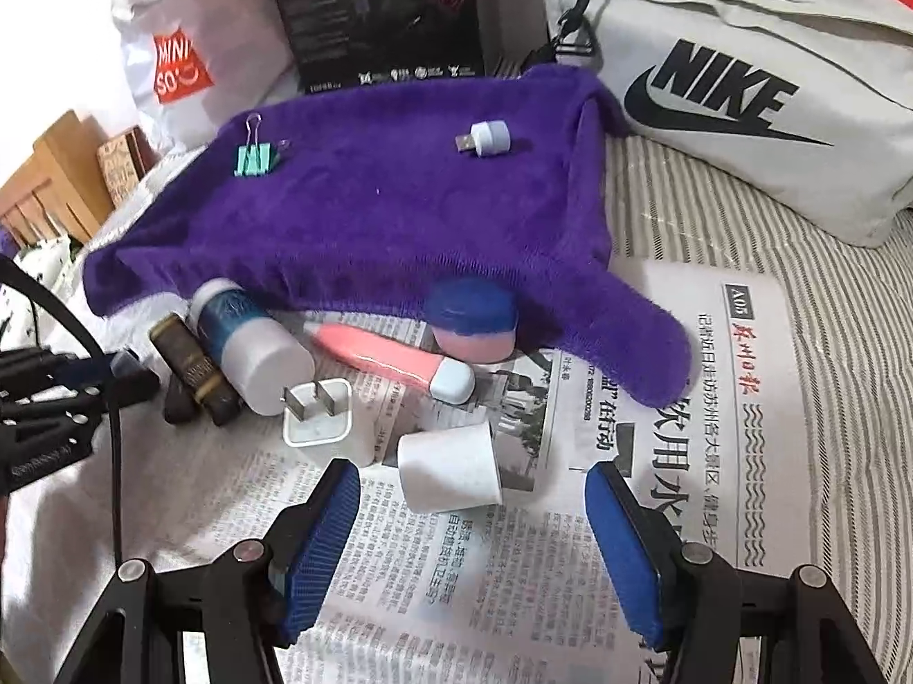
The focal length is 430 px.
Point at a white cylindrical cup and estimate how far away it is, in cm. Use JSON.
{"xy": [446, 469], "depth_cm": 13.2}
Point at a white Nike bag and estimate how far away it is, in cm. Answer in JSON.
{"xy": [738, 48], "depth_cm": 16.6}
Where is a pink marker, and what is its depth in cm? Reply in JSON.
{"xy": [446, 379], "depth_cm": 16.8}
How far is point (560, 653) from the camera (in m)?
0.11
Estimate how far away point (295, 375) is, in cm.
16.8
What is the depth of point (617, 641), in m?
0.11
